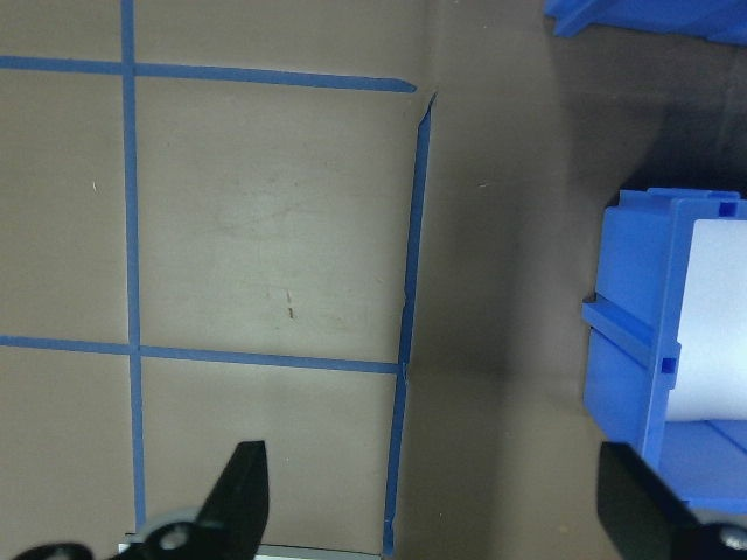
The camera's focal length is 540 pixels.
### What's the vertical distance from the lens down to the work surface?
The camera is at 0.452 metres.

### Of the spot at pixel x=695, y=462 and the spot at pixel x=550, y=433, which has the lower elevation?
The spot at pixel x=550, y=433 is lower.

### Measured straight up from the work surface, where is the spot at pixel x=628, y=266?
It's 0.058 metres up.

